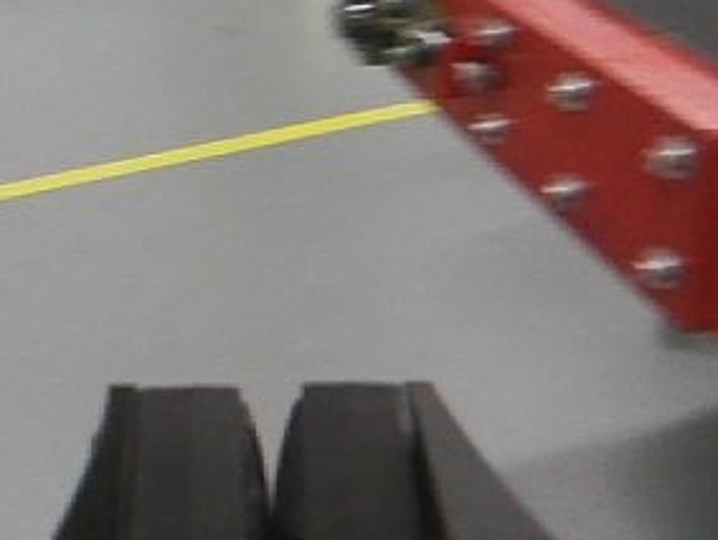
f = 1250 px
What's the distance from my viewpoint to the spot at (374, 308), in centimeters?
About 179.9 cm.
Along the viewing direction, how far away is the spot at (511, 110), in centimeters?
About 71.7 cm.
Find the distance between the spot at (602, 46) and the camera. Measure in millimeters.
About 642 mm.
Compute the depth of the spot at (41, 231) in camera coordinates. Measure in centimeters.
About 202.3 cm.
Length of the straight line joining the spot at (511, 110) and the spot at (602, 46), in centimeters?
About 8.7 cm.
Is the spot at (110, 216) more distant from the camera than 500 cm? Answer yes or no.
No.
